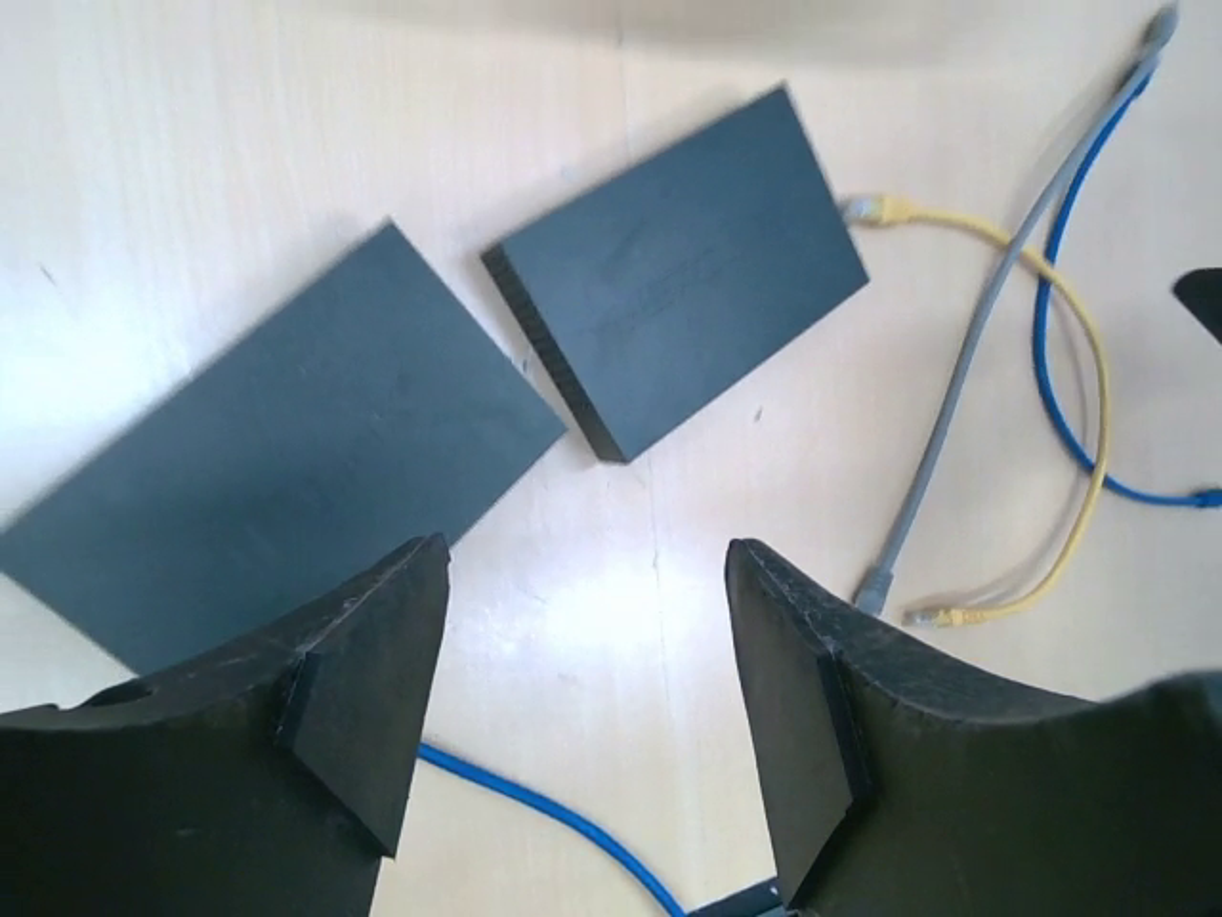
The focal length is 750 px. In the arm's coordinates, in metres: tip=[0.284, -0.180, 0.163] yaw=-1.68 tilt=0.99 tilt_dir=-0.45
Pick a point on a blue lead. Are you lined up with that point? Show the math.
Blue lead: pixel (556, 812)
Where the gripper would land if lowered straight down: (437, 520)
Error right in the image ≈ 0.055 m
Error up in the image ≈ -0.125 m
Image right, in the arm's axes = (cos(yaw), sin(yaw)) = (cos(-1.68), sin(-1.68)) = (-0.109, -0.994)
Image up, in the arm's axes = (-sin(yaw), cos(yaw)) = (0.994, -0.109)
Move = error right · image right + error up · image up = 0.055 · (-0.109, -0.994) + (-0.125) · (0.994, -0.109) = (-0.130, -0.041) m
Target = tip + move = (0.284, -0.180) + (-0.130, -0.041) = (0.154, -0.221) m
Distance to move = √((-0.130)² + (-0.041)²) = 0.136 m
Lined up (within 0.02 m)? 0.136 ≥ 0.02, so no
